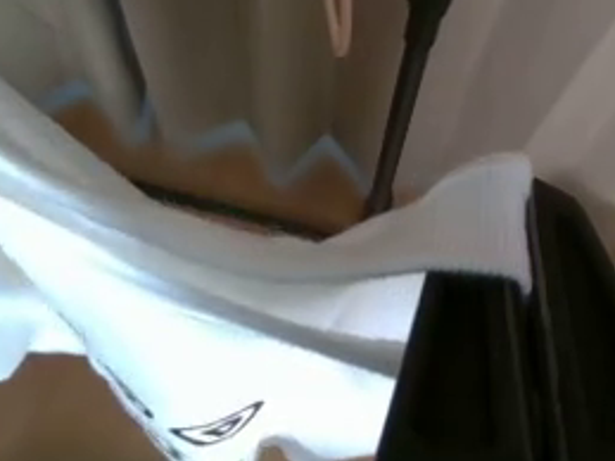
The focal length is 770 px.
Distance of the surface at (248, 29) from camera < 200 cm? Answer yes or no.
Yes
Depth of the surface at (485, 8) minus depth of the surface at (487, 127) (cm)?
-20.5 cm
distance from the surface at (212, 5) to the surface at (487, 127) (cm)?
42.7 cm
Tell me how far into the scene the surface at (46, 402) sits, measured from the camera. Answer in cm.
125.4 cm
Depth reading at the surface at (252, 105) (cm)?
126.1 cm
